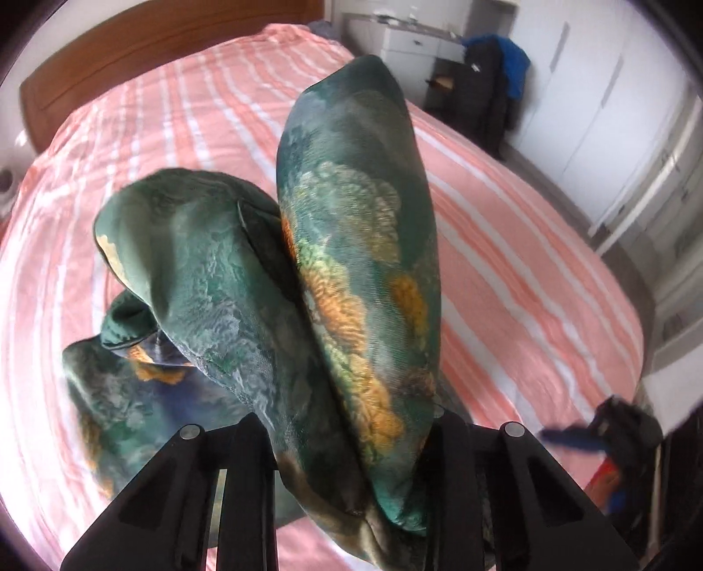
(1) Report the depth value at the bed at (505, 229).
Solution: It's roughly 44.3 centimetres from the lens.
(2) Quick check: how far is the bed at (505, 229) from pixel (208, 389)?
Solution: About 52.7 centimetres.
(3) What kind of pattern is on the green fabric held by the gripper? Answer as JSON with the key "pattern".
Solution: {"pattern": "floral"}
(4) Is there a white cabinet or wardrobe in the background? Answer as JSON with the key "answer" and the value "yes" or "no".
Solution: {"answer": "yes"}
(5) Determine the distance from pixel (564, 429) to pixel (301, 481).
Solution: Around 41.3 centimetres, point to point.
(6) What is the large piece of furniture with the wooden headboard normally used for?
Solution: Sleeping or resting
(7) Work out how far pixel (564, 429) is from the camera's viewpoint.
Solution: It's 26.5 centimetres away.
